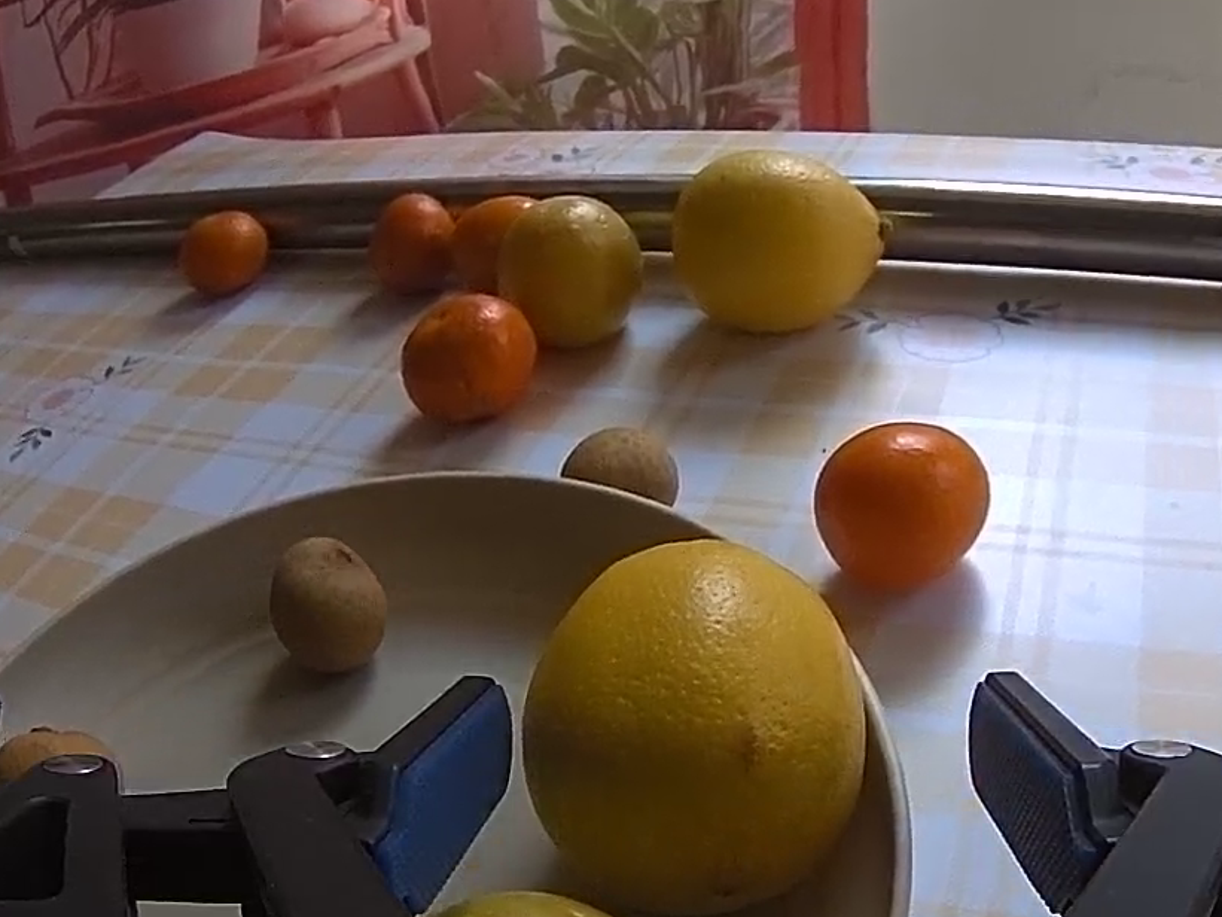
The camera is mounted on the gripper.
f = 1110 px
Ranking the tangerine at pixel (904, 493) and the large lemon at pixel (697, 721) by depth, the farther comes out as the tangerine.
